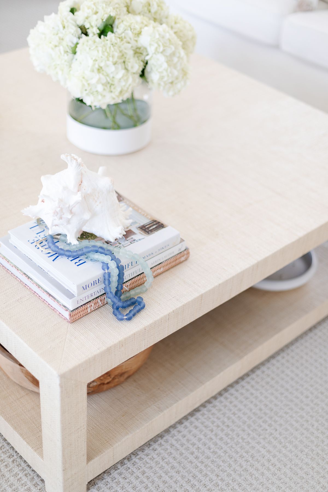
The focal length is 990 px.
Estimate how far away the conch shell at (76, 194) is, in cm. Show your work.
Edge pixels: (41, 176), (128, 226)
Real size: about 20.7 cm
Size in pixels = sqrt((128 - 41)^2 + (226 - 176)^2) = 100 px
Distance from the camera = focal length * real size / size in pixels = 990 * 20.7 / 100 = 204.9 cm
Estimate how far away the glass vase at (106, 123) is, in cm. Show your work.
Edge pixels: (66, 119), (150, 119)
Real size: about 21.1 cm
Size in pixels = 150 - 66 = 84 px
Distance from the camera = focal length * real size / size in pixels = 990 * 21.1 / 84 = 248.7 cm
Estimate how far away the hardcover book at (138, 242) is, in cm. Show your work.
Edge pixels: (25, 255), (178, 233)
Real size: about 32.1 cm
Size in pixels = sqrt((178 - 25)^2 + (255 - 233)^2) = 155 px
Distance from the camera = focal length * real size / size in pixels = 990 * 32.1 / 155 = 205.0 cm
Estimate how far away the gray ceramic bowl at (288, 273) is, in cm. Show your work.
Edge pixels: (253, 287), (313, 251)
Real size: about 18.7 cm
Size in pixels = sqrt((313 - 253)^2 + (287 - 251)^2) = 70 px
Distance from the camera = focal length * real size / size in pixels = 990 * 18.7 / 70 = 264.5 cm
